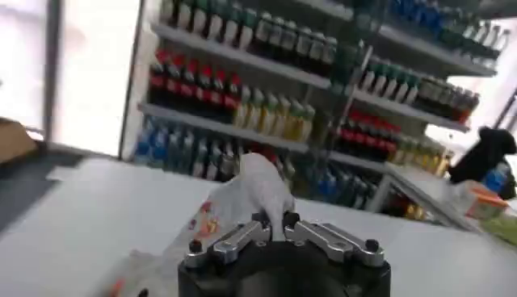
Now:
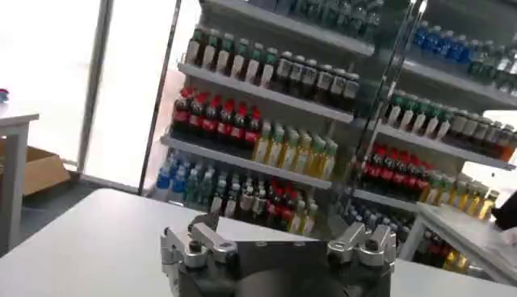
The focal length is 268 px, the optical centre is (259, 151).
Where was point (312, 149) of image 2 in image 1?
[290, 114]
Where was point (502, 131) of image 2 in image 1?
[462, 95]
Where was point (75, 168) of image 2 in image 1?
[41, 136]
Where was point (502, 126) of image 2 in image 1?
[462, 91]
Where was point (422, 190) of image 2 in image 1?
[389, 152]
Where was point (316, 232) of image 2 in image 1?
[294, 192]
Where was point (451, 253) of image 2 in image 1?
[411, 205]
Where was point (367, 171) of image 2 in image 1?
[341, 135]
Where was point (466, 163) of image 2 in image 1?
[428, 126]
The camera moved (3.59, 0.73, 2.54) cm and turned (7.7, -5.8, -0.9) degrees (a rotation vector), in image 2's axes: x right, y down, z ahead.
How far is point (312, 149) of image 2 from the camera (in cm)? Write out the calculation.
Match in image 1: (290, 114)
Lens distortion: small
With the camera's turn undone = (290, 114) rotated by (-7.7, 5.8, 0.9) degrees = (318, 151)
Disparity in x = 318 - 312 = 6 px, too small to triangulate
Depth by eye ~ 137.2 cm
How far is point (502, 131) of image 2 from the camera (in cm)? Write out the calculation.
Match in image 1: (462, 95)
Lens distortion: small
With the camera's turn undone = (462, 95) rotated by (-7.7, 5.8, 0.9) degrees = (504, 132)
Disparity in x = 504 - 502 = 2 px, too small to triangulate
Depth by eye ~ 141.2 cm
